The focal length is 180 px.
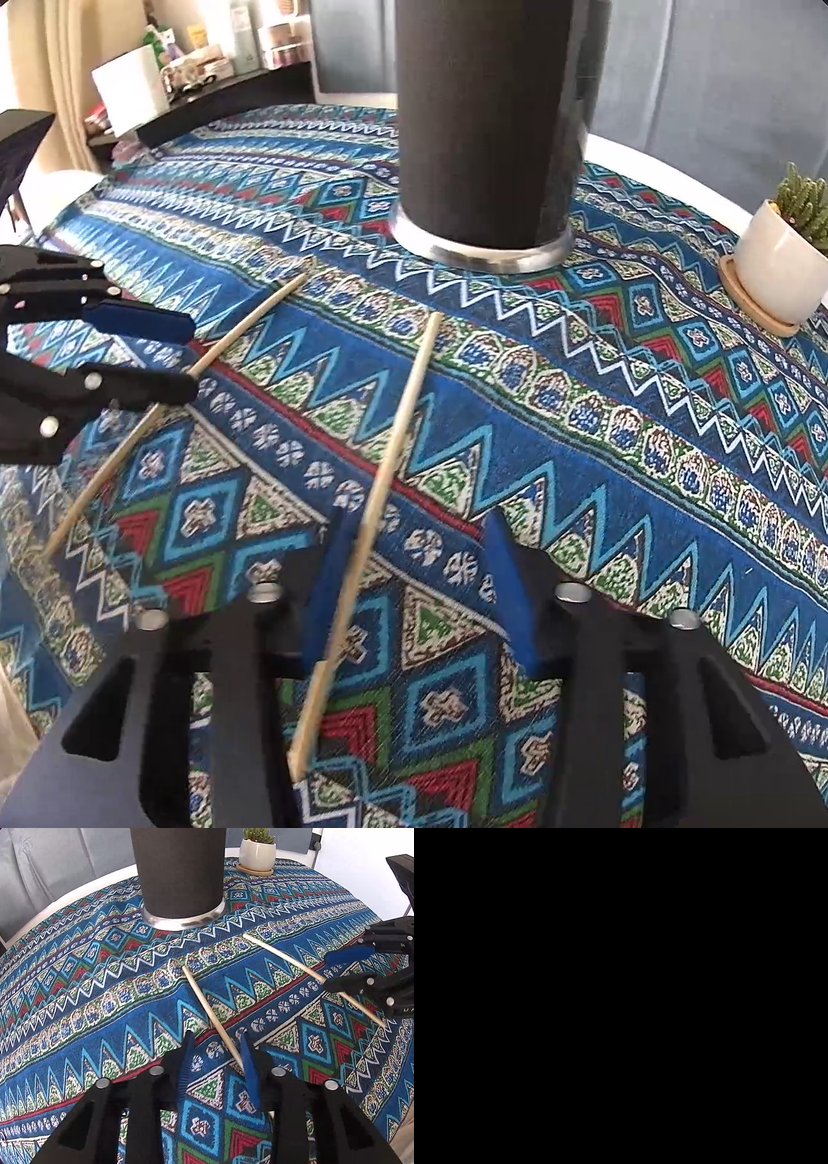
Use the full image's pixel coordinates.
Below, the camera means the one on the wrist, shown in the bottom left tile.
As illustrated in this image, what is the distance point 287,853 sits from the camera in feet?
1.590

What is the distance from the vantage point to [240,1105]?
4.16 inches

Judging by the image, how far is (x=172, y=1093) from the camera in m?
0.070

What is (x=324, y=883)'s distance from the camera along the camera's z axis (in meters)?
0.324

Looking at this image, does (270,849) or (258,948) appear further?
(270,849)

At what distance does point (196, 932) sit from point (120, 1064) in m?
0.153

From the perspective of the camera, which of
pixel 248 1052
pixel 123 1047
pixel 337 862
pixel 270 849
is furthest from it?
pixel 337 862

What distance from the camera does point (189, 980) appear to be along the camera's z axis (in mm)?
159

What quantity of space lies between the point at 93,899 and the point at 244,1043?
37.2cm

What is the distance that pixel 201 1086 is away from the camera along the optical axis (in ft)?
0.374

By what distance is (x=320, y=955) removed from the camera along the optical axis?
0.179 m

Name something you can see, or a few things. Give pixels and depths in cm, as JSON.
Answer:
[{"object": "round table", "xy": [69, 978], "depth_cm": 16.9}, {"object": "white pot", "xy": [258, 851], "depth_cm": 26.1}, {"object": "tall black cup", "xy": [179, 858], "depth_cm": 13.3}]

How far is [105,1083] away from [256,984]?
0.138m

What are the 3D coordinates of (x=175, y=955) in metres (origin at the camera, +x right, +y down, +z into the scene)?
(-0.032, -0.040, 0.177)

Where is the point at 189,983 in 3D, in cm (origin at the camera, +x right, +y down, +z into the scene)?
(-1.6, -1.1, 15.9)

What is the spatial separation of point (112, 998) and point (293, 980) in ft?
0.564

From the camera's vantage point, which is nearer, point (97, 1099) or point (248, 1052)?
point (97, 1099)

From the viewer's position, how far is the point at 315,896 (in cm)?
26.8
